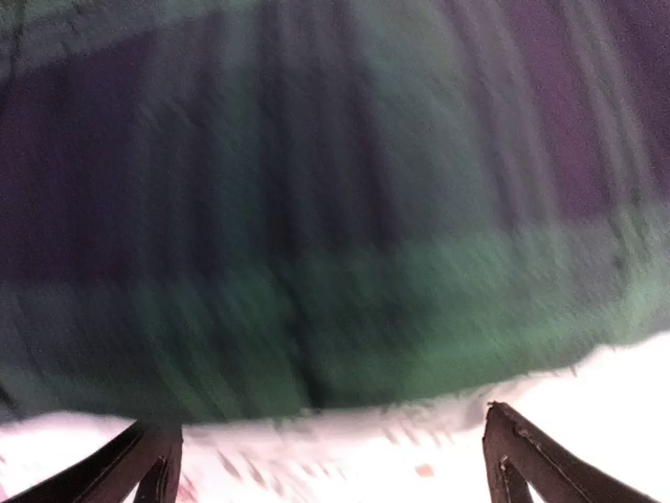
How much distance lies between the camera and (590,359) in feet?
0.32

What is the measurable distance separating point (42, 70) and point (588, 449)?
9.99 inches

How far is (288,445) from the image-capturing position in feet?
0.33

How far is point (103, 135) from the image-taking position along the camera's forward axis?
0.297 ft

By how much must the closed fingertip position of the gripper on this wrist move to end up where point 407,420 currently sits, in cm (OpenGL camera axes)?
(2.3, -0.2, -0.6)

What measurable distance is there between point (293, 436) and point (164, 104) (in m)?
0.11

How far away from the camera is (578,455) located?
103mm

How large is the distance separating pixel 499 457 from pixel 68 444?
6.19 inches

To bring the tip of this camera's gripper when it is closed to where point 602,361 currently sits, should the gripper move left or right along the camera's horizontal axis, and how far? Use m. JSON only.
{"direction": "right", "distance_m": 0.097}

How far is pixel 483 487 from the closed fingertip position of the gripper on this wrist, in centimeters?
6.8

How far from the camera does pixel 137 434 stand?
0.07 metres

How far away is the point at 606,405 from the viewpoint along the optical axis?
101 mm

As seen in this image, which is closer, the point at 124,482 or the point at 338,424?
the point at 124,482

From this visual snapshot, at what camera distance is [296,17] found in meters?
0.09

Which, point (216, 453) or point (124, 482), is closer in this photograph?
point (124, 482)

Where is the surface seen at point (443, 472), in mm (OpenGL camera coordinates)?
(38, -78, -102)

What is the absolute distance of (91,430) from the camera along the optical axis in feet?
0.33

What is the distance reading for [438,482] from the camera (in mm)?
103

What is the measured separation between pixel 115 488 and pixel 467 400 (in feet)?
0.33

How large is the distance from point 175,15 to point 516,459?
0.523 ft

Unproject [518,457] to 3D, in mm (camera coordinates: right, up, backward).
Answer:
(47, -53, -70)

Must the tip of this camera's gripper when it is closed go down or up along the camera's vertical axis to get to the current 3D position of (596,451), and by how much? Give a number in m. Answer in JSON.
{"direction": "down", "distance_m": 0.033}

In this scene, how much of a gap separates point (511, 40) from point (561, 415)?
12.9cm

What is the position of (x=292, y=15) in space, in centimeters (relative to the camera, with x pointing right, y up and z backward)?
(-1.1, 6.7, -8.8)

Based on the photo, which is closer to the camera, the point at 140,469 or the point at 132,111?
the point at 140,469
